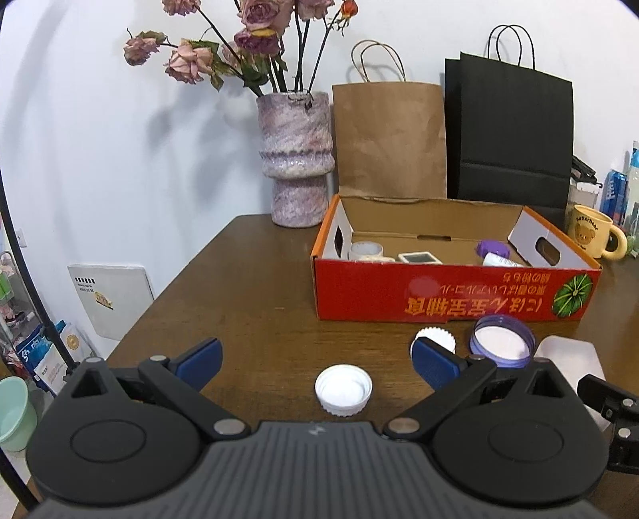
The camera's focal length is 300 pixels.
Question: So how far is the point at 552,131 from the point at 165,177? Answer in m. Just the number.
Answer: 0.838

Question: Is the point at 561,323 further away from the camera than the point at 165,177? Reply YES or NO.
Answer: NO

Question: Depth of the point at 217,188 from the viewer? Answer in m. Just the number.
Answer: 0.636

